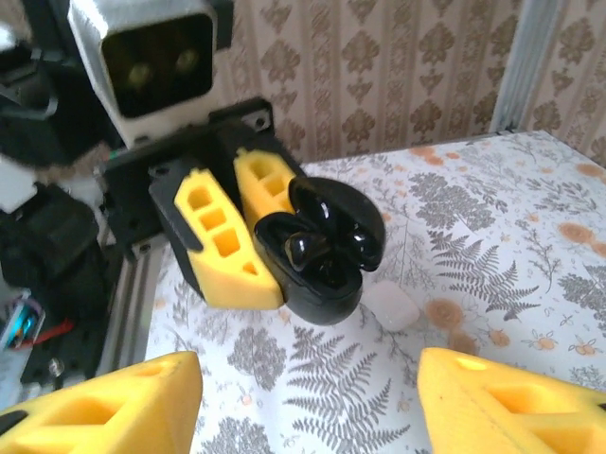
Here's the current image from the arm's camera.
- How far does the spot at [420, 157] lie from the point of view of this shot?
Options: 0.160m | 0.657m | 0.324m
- 0.657m
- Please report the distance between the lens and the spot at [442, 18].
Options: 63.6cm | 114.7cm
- 63.6cm
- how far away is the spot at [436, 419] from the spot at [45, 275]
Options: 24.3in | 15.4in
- 15.4in
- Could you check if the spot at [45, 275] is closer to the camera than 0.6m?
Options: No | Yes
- Yes
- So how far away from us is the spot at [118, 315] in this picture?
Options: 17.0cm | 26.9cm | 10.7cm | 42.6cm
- 42.6cm
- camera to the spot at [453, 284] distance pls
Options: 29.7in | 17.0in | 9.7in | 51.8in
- 17.0in
